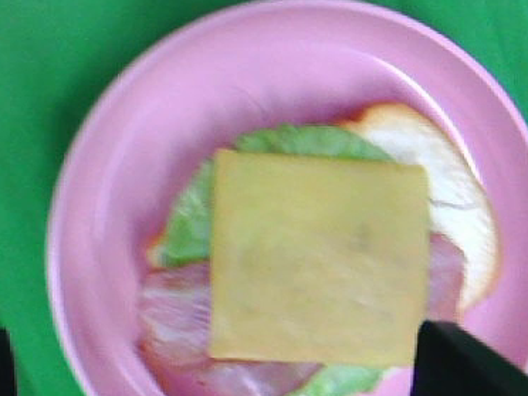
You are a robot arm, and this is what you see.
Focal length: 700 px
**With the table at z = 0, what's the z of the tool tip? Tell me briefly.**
The drop is 7.3 inches.

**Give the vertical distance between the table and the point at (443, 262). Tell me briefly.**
It's 1.1 inches up.

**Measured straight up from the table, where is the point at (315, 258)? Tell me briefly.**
It's 1.3 inches up.

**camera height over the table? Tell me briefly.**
It's 11.9 inches up.

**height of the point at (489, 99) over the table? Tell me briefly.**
Its height is 1.2 inches.

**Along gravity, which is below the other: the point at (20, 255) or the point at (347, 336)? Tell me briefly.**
It's the point at (20, 255).

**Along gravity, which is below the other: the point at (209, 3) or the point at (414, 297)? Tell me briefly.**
The point at (209, 3) is lower.

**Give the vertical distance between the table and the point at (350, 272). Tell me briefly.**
Its height is 1.3 inches.

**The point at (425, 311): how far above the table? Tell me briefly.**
Its height is 1.2 inches.

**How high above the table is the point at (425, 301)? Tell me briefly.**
Its height is 1.2 inches.

